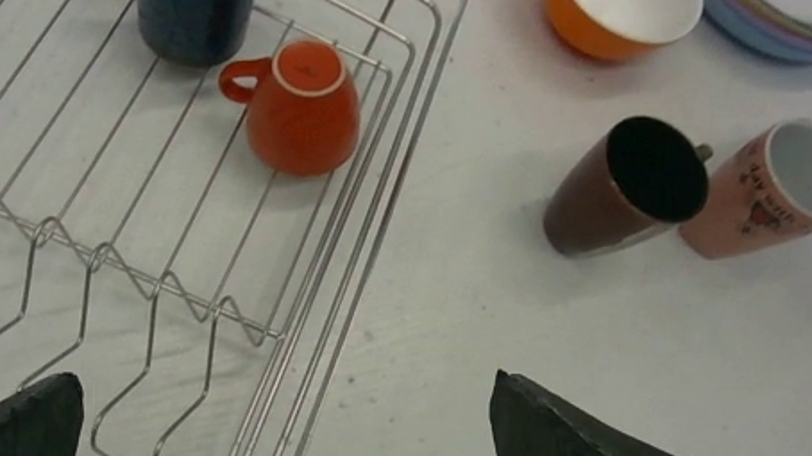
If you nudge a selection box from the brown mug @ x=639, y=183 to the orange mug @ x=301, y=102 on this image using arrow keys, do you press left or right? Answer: Left
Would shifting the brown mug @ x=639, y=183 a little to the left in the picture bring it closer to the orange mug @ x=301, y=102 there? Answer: Yes
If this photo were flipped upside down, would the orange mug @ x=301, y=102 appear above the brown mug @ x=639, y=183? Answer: No
